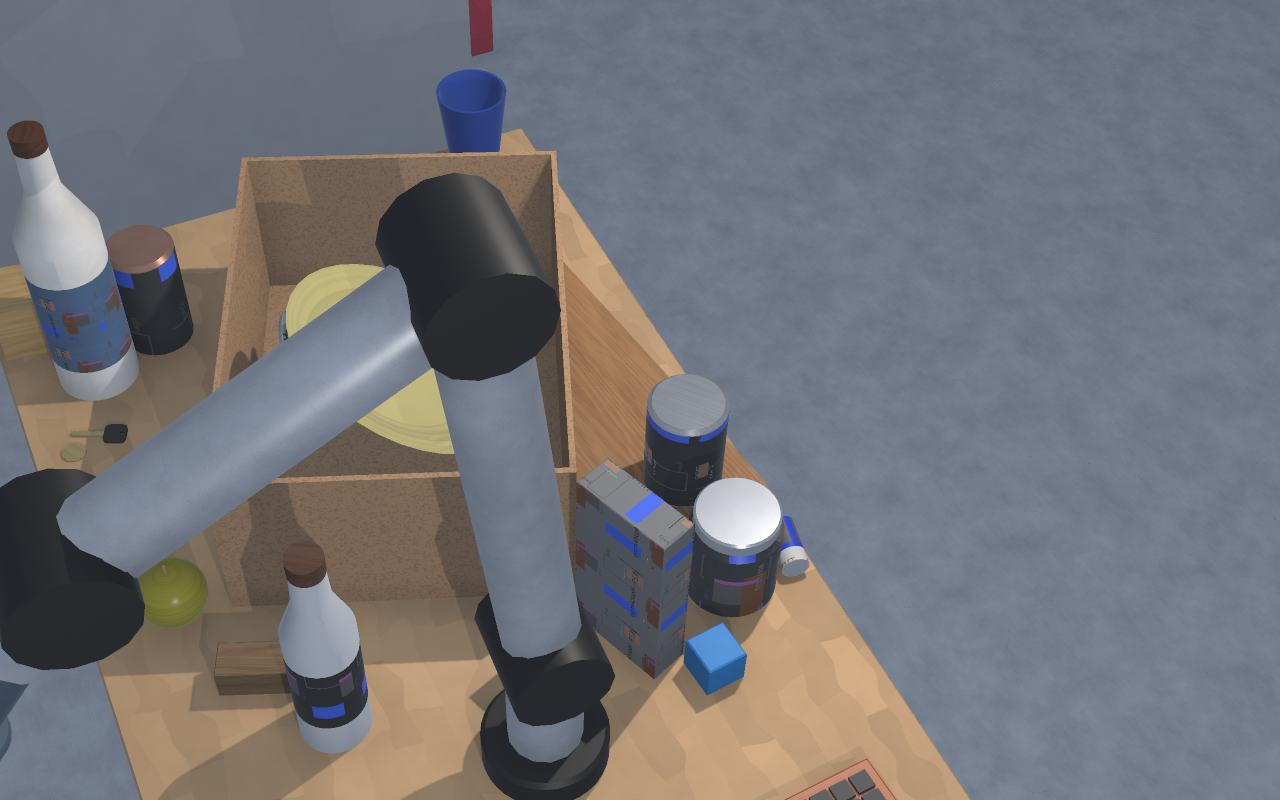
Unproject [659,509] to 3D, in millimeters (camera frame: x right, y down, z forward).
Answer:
(15, 86, 1311)

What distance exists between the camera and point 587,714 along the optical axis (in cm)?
136.1

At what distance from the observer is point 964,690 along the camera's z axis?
7.577 ft

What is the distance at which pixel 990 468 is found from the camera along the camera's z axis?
2574 mm

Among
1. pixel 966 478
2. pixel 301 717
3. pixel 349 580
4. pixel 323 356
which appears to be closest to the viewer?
pixel 323 356

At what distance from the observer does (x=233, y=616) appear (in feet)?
4.767

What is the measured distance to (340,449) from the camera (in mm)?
1576

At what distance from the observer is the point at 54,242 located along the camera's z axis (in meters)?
1.464

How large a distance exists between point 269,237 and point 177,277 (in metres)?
0.107

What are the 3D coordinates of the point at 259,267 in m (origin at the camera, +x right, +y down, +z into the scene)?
(-0.376, -0.131, 1.648)

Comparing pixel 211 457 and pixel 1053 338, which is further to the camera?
pixel 1053 338

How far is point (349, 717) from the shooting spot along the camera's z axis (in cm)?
133.8

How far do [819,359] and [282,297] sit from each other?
3.950ft

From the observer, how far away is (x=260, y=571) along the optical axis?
142.3 cm

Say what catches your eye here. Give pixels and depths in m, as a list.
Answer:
- key [108,434]: 1.579 m
- jar [735,547]: 1.392 m

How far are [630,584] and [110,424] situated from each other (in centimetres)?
56.1

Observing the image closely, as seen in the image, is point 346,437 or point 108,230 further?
point 108,230

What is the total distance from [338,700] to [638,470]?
15.44 inches
